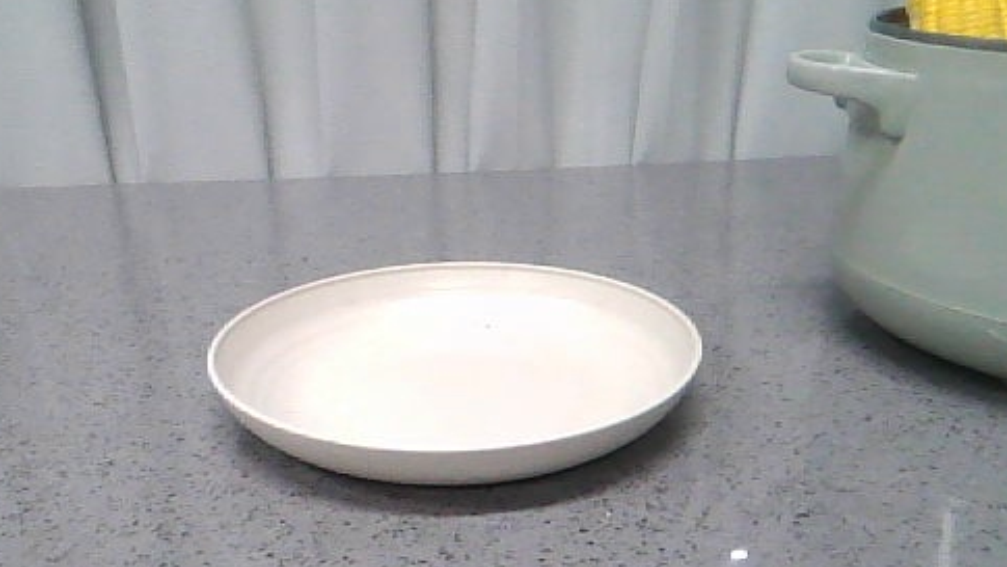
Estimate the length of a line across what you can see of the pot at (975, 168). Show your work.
Real size ≈ 12.2 cm
Edge pixels: (975, 40), (975, 366)
Size in the image = 366 − 40 = 326 px
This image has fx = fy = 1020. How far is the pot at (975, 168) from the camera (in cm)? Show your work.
Distance from the camera = focal length × real size ÷ size in the image = 1020 × 12.2 ÷ 326 = 38.2 cm
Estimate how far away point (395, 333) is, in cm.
47.0
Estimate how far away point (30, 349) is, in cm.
49.0
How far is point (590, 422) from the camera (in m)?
0.39
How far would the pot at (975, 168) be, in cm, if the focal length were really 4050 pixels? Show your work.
Distance from the camera = focal length × real size ÷ size in the image = 4050 × 12.2 ÷ 326 = 151.6 cm
